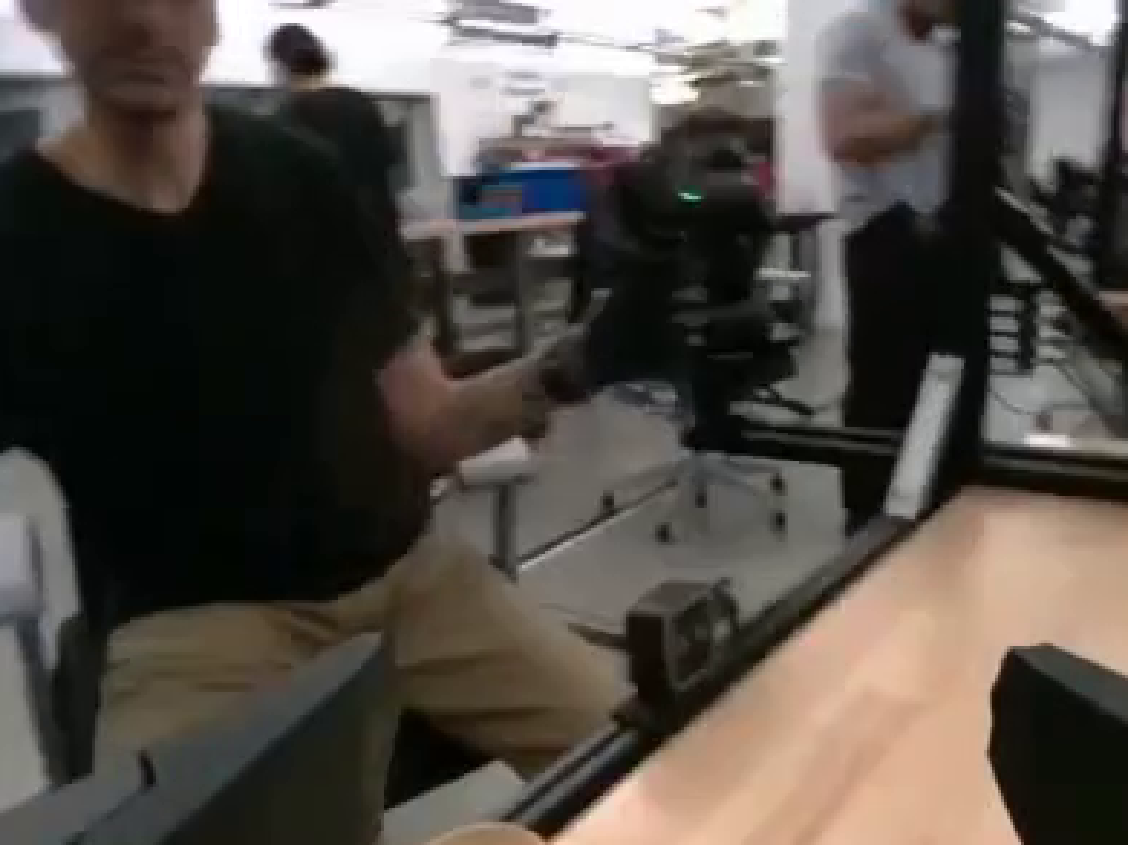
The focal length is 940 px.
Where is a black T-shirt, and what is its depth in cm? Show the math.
Pixel: (157, 347)
Endpoints: (106, 198), (152, 611)
Apparent span = √((152 - 106)² + (611 - 198)²) = 416 px
True span ≈ 29.8 cm
Depth = focal length · true span / apparent span = 940 · 29.8 / 416 = 67.3 cm
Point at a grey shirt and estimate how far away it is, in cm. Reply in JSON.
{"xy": [913, 67], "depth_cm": 192.6}
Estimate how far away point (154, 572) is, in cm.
70.1
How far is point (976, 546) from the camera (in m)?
0.667
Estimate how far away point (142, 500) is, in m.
0.675
